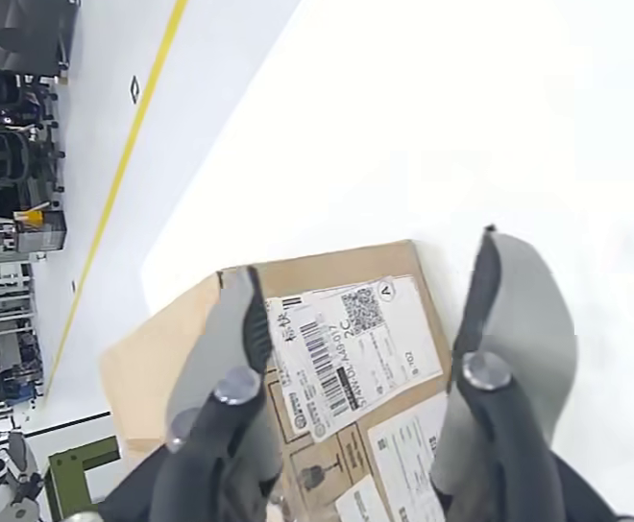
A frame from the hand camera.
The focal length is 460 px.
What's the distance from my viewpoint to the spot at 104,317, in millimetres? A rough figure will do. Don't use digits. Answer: three thousand five hundred sixty-nine millimetres
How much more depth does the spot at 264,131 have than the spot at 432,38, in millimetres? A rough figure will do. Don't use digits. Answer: two hundred six millimetres
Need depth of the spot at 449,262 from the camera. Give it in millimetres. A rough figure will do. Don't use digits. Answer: three hundred twenty-two millimetres
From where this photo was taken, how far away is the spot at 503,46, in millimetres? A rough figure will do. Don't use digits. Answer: two hundred sixty-four millimetres
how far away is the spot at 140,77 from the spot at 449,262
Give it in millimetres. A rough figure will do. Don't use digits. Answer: two thousand six hundred forty-eight millimetres
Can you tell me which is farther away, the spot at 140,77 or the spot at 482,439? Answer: the spot at 140,77
